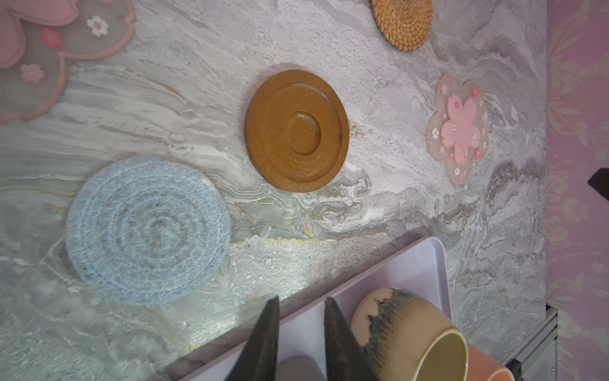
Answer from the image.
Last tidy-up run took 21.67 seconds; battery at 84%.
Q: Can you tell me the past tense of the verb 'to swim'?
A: Swam
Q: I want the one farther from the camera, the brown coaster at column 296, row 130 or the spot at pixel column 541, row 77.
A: the spot at pixel column 541, row 77
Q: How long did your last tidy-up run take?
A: It took 21.67 seconds.
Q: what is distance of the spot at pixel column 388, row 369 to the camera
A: 18.4 cm
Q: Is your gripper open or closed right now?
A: Open, at least partly
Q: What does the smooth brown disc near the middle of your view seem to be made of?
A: It seems to be made of wood.
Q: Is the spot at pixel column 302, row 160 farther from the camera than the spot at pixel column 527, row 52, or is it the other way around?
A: the spot at pixel column 527, row 52
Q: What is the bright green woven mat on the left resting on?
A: The mat is pale blue, not green; it's on a marbled surface
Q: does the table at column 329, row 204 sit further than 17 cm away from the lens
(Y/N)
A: Y
